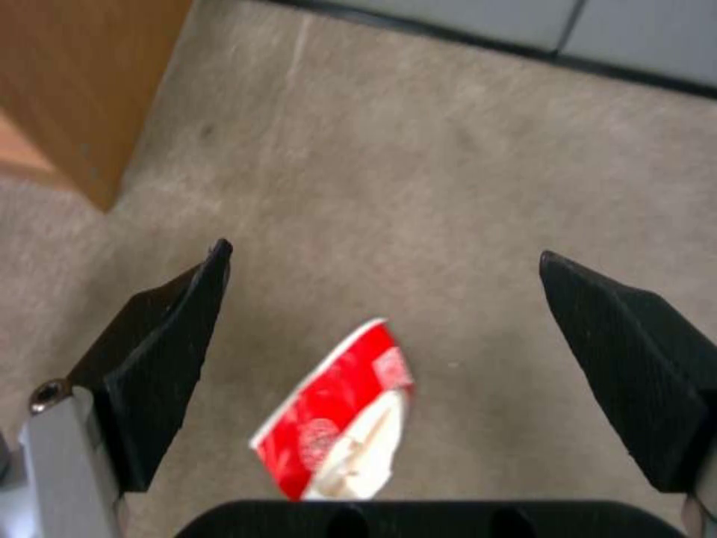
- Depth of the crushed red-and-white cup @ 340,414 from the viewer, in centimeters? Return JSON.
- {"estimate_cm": 34.6}
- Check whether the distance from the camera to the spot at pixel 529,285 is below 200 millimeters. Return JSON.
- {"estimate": false}
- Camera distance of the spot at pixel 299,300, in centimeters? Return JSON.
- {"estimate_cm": 38.4}
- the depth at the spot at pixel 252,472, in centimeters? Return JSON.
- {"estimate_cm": 33.4}
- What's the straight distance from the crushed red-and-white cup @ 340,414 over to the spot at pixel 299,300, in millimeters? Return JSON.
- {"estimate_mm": 98}
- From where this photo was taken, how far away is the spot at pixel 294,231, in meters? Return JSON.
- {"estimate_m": 0.409}
